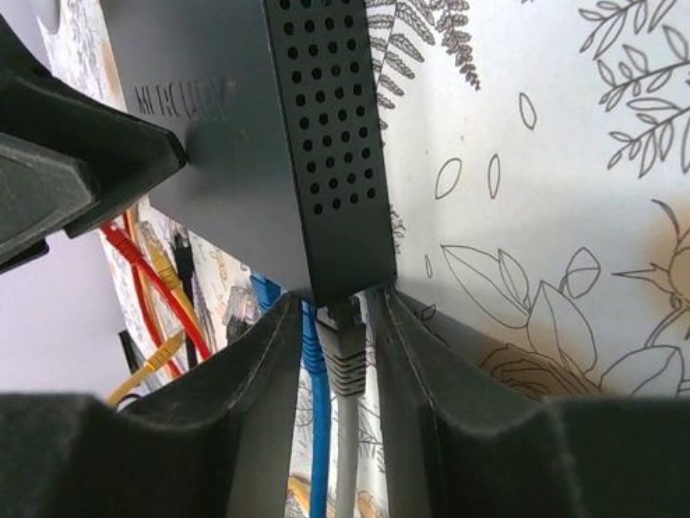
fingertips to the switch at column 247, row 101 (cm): 5.8
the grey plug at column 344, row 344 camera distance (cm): 14.9
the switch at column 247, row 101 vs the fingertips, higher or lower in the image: higher
